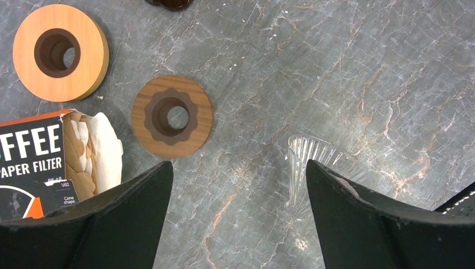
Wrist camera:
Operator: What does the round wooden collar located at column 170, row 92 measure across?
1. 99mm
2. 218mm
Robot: 1
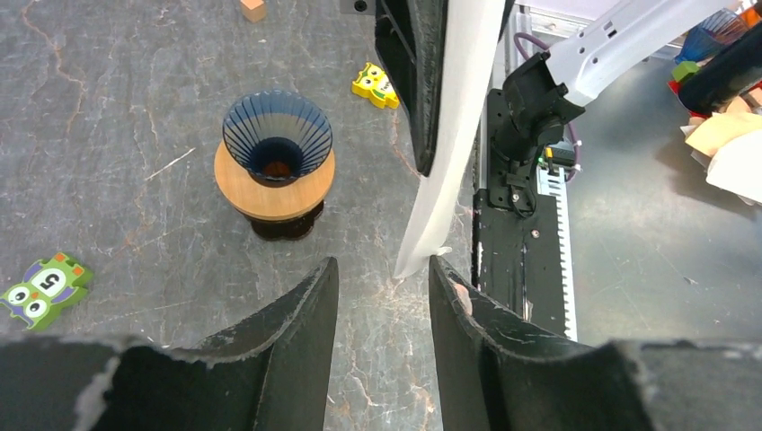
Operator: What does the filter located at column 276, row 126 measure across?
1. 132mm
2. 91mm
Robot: 2
